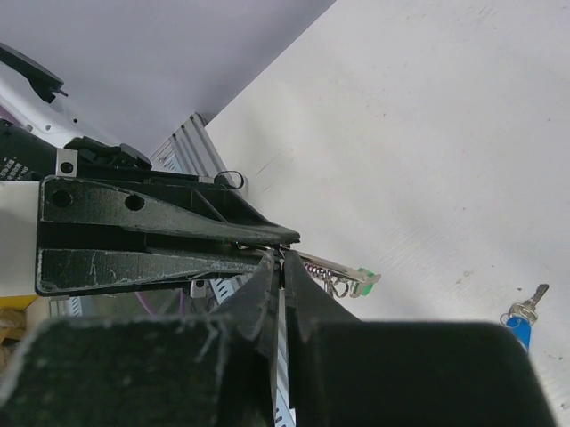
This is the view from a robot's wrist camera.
How far into the scene is pixel (218, 106), counting from the camera in inches?

31.8

How far into the scene is pixel (538, 55), counting from the camera in inches?

17.7

How far into the scene is pixel (353, 39), counting from the camera in inches?

24.5

How far into the scene is pixel (453, 139), counting from the camera in inches?

18.5

How far into the scene is pixel (395, 197), counting from the camera in inches?

19.1

How far into the scene is pixel (544, 140), counting from the camera in inches?

16.3

Can you measure pixel (453, 139) to pixel (538, 55) in inches?

5.8

If you stretched a string from pixel (544, 140) straight to pixel (395, 197), how long would it be in inches?

7.3

